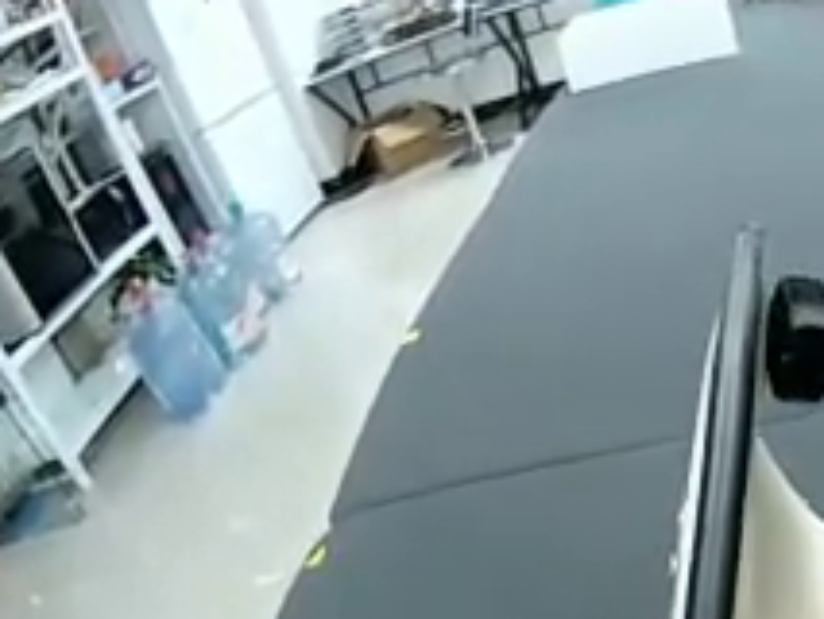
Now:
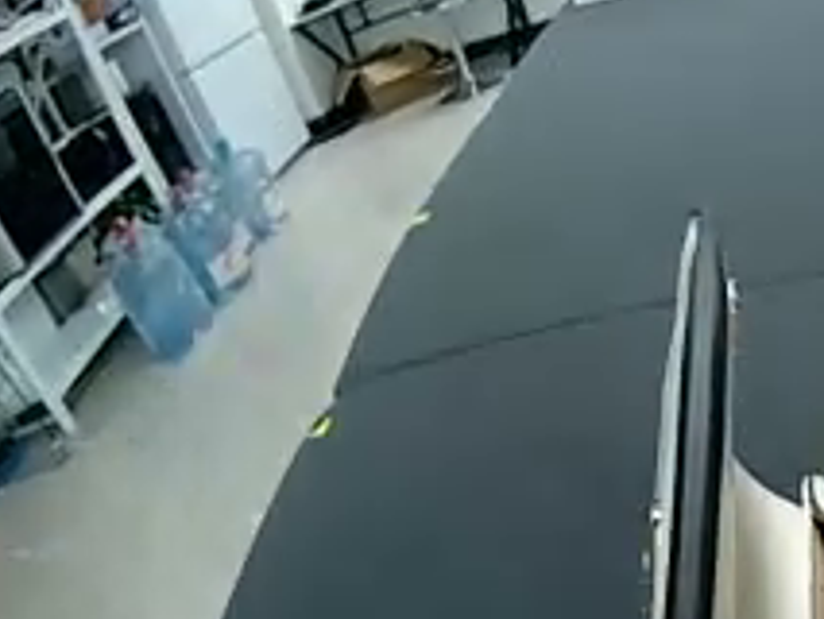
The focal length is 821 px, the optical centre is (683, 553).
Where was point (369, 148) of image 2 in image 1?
[382, 211]
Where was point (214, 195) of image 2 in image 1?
[228, 258]
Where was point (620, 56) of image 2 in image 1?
[611, 152]
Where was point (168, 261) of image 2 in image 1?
[183, 323]
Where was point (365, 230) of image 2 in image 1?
[379, 294]
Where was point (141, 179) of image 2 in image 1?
[156, 240]
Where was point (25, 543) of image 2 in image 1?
[43, 599]
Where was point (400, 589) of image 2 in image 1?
out of view
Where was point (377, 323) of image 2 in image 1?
[373, 444]
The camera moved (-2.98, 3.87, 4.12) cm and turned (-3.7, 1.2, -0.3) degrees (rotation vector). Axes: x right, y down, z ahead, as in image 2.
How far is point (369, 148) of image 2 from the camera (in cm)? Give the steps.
In image 1: (382, 211)
Lens distortion: too large to triangulate
Depth by eye ~ 373.9 cm
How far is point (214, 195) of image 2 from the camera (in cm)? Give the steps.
In image 1: (228, 258)
Lens distortion: too large to triangulate
Depth by eye ~ 280.3 cm
